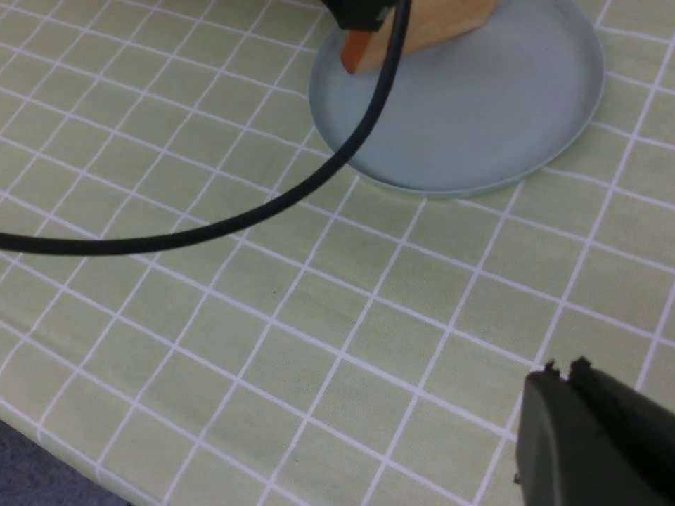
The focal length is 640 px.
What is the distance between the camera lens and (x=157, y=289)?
0.403 m

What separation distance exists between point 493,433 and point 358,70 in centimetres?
25.8

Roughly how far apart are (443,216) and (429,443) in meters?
0.136

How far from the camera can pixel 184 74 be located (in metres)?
0.490

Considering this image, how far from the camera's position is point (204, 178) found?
43.9 cm

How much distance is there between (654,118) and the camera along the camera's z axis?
1.286 ft

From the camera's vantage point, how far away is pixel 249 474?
0.337 meters

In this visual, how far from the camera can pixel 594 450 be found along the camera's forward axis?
0.287ft

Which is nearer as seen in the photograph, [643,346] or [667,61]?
[643,346]

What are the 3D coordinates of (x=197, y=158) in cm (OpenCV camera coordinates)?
(-9.9, -6.7, 44.8)

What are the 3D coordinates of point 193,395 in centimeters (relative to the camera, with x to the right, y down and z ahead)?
(-8.3, 8.2, 36.5)

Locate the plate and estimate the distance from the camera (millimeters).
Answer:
(469,119), 414 millimeters

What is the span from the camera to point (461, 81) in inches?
16.89

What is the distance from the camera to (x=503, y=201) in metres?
0.385

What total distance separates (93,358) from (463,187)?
0.250 metres

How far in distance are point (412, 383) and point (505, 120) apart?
7.05 inches

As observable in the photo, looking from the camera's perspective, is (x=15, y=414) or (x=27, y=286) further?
(x=27, y=286)

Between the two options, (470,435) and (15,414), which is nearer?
(470,435)
